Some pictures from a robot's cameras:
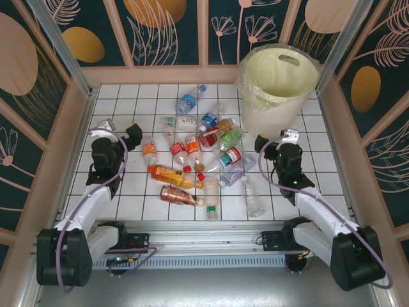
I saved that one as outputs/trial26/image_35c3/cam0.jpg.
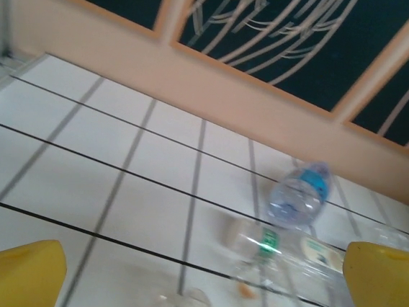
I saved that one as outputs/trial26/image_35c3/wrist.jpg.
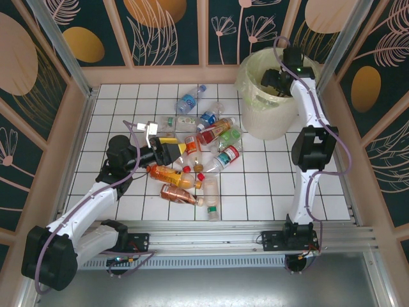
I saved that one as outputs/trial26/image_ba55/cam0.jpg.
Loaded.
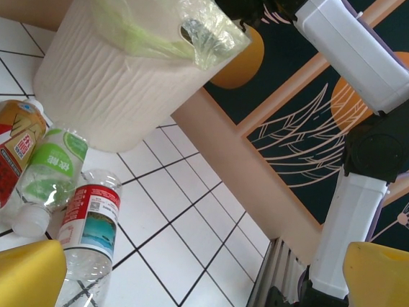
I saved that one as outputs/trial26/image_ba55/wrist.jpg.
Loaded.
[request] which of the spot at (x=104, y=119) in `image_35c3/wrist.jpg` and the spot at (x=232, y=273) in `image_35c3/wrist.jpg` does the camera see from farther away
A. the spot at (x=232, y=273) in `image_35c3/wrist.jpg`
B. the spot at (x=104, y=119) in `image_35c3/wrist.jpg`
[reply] B. the spot at (x=104, y=119) in `image_35c3/wrist.jpg`
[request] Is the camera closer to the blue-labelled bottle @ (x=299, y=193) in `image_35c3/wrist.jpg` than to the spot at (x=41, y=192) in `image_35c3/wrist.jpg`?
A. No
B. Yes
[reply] A. No
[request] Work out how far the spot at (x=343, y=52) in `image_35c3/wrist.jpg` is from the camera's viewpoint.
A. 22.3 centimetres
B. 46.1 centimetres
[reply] B. 46.1 centimetres
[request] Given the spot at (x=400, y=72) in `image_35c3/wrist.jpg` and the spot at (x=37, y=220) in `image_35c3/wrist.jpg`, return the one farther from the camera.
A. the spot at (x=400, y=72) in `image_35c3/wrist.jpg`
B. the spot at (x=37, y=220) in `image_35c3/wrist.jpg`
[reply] A. the spot at (x=400, y=72) in `image_35c3/wrist.jpg`
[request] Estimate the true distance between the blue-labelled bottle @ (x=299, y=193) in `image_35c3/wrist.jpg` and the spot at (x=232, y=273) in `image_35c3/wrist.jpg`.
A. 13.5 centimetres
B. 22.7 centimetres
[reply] A. 13.5 centimetres
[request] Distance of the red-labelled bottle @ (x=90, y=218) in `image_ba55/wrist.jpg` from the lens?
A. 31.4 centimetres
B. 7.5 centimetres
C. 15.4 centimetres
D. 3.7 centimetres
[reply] A. 31.4 centimetres
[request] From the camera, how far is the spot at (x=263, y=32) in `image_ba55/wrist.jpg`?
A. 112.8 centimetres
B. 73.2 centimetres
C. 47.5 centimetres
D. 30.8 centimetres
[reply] B. 73.2 centimetres
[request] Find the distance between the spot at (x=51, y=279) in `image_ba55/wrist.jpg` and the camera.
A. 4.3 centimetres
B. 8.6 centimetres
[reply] B. 8.6 centimetres
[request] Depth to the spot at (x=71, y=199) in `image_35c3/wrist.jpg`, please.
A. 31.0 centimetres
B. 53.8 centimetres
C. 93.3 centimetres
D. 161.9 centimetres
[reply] A. 31.0 centimetres
